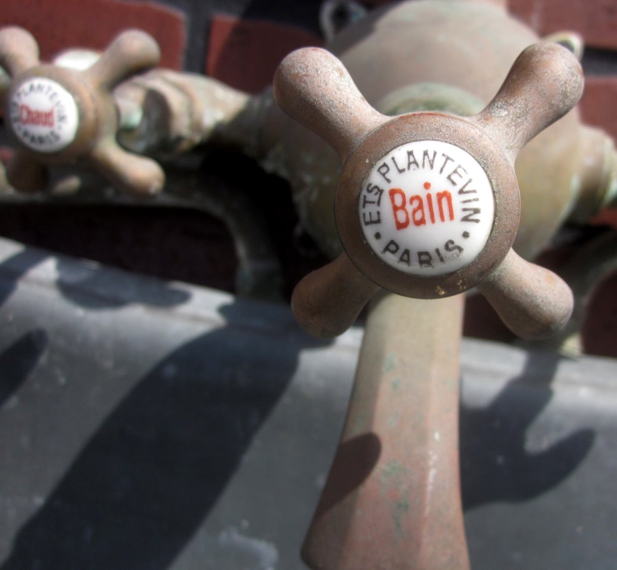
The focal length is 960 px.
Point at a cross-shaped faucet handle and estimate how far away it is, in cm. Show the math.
Location: (429, 192)
Edge pixels: (276, 99), (570, 293)
Size in pixels = √((570 - 276)² + (293 - 99)²) = 352 px
Physical size ≈ 7.0 cm
Depth = focal length × physical size / size in pixels = 960 × 7.0 / 352 = 19.1 cm
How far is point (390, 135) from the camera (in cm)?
18.9
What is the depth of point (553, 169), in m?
0.255
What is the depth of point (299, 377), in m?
0.277
